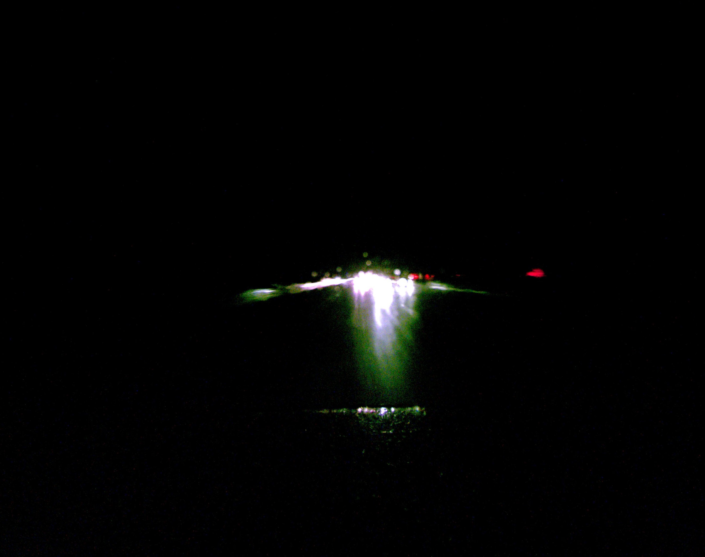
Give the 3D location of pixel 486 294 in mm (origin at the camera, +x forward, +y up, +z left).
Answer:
(20280, -1047, -10879)

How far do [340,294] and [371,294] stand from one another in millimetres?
3378

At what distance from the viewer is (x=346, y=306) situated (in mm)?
14706

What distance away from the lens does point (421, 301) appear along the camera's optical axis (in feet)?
51.6

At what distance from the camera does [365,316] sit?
35.1ft

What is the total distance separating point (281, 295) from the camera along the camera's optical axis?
17886 millimetres

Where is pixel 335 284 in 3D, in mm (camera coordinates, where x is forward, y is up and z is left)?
(51702, -747, 3810)

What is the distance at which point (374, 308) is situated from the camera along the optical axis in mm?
13304

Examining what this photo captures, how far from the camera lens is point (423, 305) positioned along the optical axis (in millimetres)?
13876

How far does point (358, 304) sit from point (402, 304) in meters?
2.70

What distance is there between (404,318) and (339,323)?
2632 mm

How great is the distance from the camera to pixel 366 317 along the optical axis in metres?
10.4

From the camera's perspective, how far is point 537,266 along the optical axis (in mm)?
52906

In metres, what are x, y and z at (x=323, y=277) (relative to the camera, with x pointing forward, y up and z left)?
(46.39, 0.68, 5.75)

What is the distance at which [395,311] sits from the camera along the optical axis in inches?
472

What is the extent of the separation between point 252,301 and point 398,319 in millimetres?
7819
